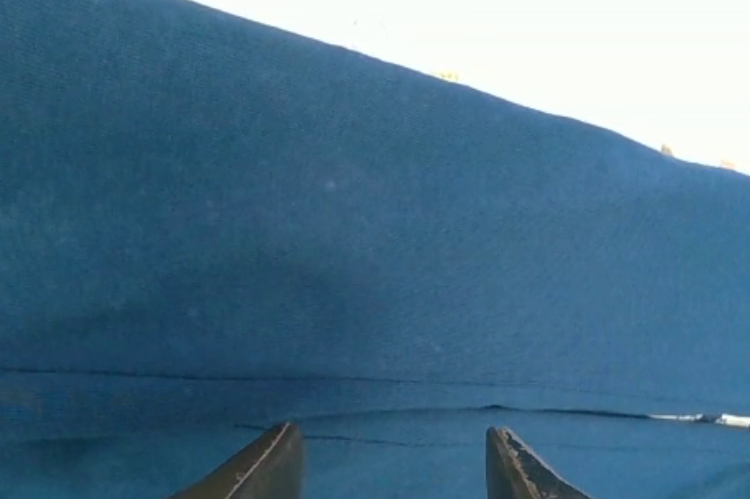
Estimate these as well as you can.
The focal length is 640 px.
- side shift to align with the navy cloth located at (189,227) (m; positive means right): -0.046
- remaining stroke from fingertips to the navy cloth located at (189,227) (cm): 3.4
